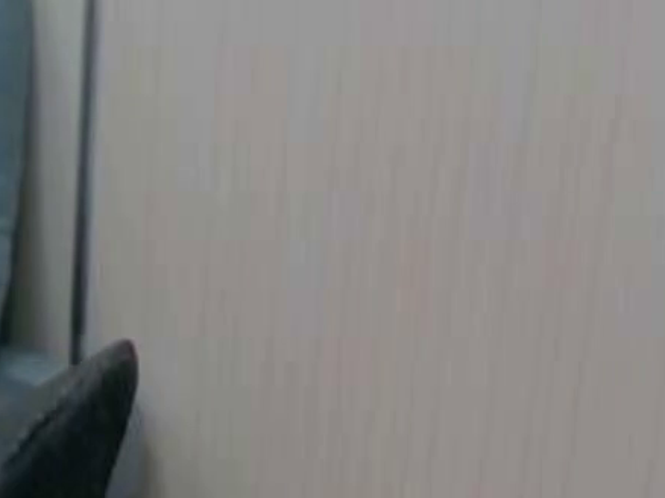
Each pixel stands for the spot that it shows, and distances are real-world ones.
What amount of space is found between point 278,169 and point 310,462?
0.28 metres

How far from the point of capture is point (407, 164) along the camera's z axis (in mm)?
876

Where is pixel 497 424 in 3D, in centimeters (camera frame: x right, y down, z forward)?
(19.7, 15.7, 85.9)

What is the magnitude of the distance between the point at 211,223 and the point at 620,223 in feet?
1.67

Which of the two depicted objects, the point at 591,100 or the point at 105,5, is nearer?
the point at 591,100

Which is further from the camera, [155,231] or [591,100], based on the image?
[155,231]

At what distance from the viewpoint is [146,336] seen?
1037mm

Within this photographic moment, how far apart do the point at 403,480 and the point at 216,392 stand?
27.0 cm

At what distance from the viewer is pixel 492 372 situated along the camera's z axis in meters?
0.86

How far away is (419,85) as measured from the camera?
86.3cm

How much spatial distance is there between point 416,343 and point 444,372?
42 millimetres

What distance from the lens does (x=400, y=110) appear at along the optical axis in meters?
0.87

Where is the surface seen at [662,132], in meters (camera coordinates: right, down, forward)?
(0.348, -0.092, 0.761)

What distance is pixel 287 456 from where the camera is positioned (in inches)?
38.10

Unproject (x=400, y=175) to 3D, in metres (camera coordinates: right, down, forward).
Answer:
(0.082, -0.064, 0.880)

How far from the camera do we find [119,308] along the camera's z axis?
1.05 m

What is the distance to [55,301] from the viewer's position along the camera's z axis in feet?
3.58

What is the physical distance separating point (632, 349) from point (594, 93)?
215 mm

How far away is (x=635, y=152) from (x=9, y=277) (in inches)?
31.27

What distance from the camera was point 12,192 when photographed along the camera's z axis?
3.414ft
